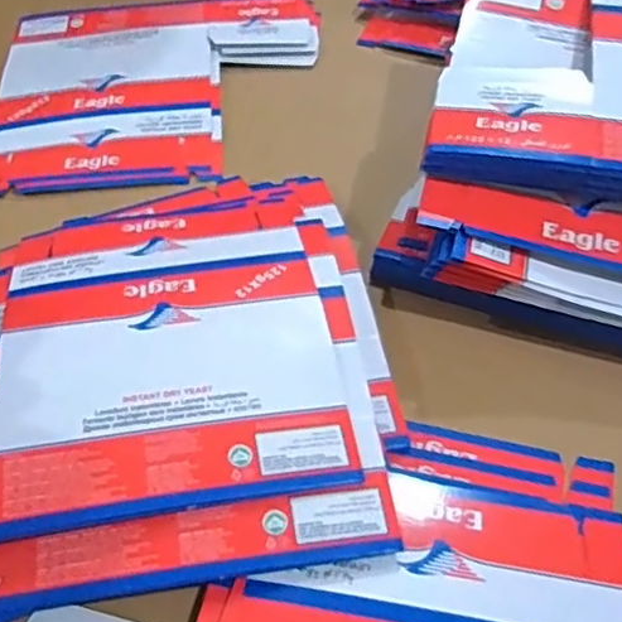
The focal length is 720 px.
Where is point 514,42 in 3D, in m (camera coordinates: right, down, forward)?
(0.169, -0.224, 0.619)

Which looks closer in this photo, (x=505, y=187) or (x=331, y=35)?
(x=505, y=187)

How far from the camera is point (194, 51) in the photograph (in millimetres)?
790

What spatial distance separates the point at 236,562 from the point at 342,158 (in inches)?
16.08

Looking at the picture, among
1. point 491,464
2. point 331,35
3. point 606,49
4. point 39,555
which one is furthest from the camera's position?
point 331,35

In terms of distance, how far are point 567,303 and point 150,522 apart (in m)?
0.328

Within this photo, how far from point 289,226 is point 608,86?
0.877 feet

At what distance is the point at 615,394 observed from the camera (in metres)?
0.545

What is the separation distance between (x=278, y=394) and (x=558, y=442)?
20.3cm

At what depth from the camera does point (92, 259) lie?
0.577m

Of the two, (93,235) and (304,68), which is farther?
(304,68)

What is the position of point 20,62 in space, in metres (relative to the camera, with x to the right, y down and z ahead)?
(-0.329, -0.282, 0.802)

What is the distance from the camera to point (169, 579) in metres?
0.433

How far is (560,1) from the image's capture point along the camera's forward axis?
0.647 meters

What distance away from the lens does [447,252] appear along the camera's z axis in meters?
0.533

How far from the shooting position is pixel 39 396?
472 mm

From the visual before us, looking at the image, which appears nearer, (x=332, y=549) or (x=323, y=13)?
(x=332, y=549)

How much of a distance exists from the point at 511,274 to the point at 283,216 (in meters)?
0.203

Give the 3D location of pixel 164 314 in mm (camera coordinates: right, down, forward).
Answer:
(-108, 3, 527)

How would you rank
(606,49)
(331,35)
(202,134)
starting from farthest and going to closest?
(331,35) > (202,134) > (606,49)

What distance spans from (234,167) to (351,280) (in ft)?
0.659

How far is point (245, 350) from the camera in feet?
1.678

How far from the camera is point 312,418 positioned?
0.485 m
